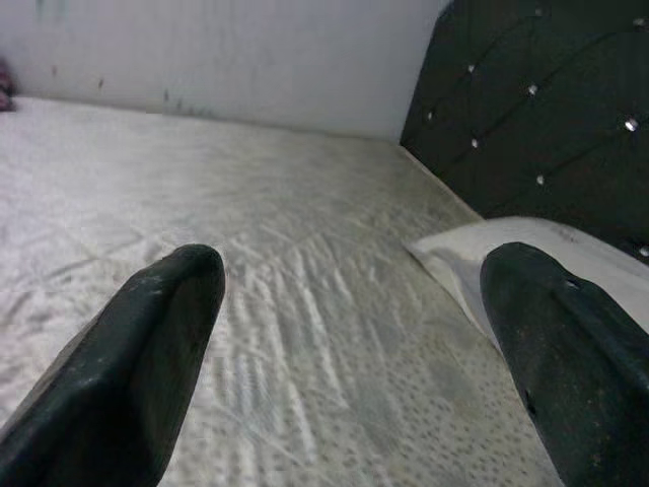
### Tell me the distance between the camera and the spot at (474, 144).
117.2 centimetres.

### Which one's nearer, the spot at (308, 344) or the spot at (64, 167)?
The spot at (308, 344).

### Depth of the spot at (272, 178) from the viewer?
106.6 centimetres.

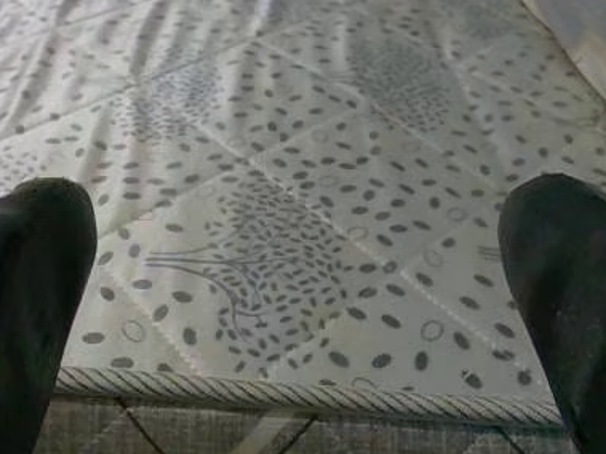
### Tell me the distance between the camera and the spot at (85, 237).
10.1 centimetres.

### Which one's nearer, the spot at (362, 275) or the spot at (240, 87)?
The spot at (362, 275).

### Depth of the spot at (320, 278) from the viewer?
29.4 centimetres.

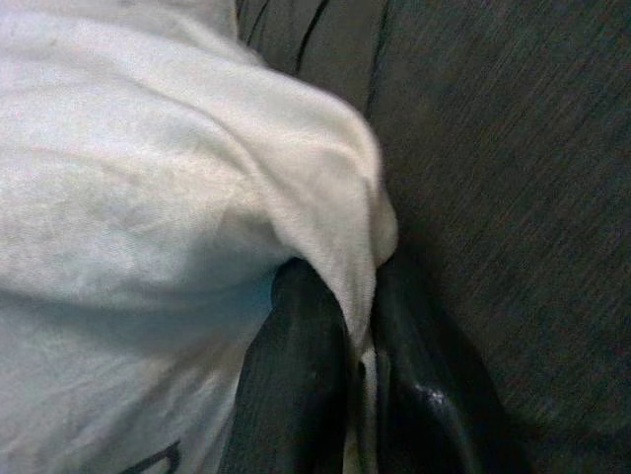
### Tell me the distance between the camera and the spot at (399, 450).
6.3 centimetres.

### Depth of the spot at (589, 145) from the viewer?
7.9 centimetres.

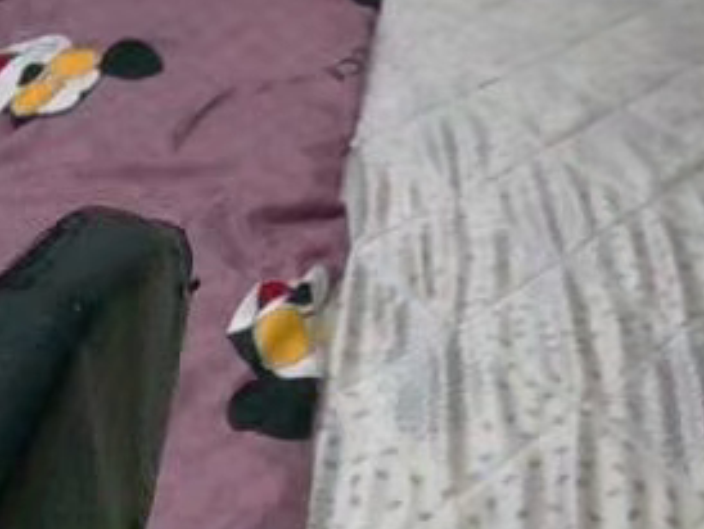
### Tell me the distance between the camera and the spot at (86, 265).
8.4 centimetres.

### Depth of the spot at (273, 489) from the viewer?
52.3 centimetres.

